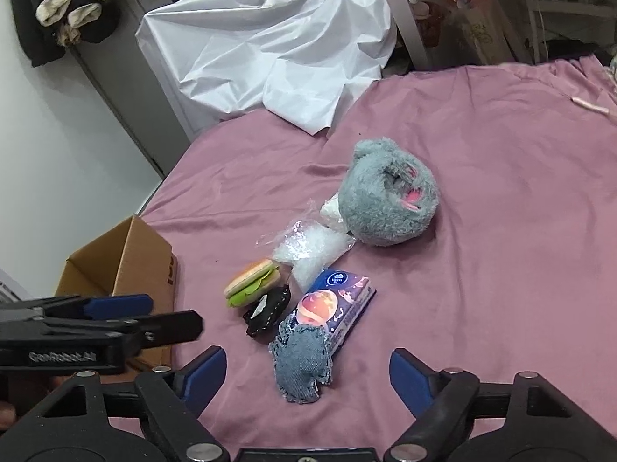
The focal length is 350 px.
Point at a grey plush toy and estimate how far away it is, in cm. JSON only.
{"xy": [387, 191], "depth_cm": 27.6}
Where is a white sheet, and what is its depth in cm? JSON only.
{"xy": [228, 50], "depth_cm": 72.6}
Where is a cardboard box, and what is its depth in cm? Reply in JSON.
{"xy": [130, 258], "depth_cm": 35.4}
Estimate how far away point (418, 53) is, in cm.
65.0
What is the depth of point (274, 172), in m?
0.495
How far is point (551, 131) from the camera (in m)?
0.331
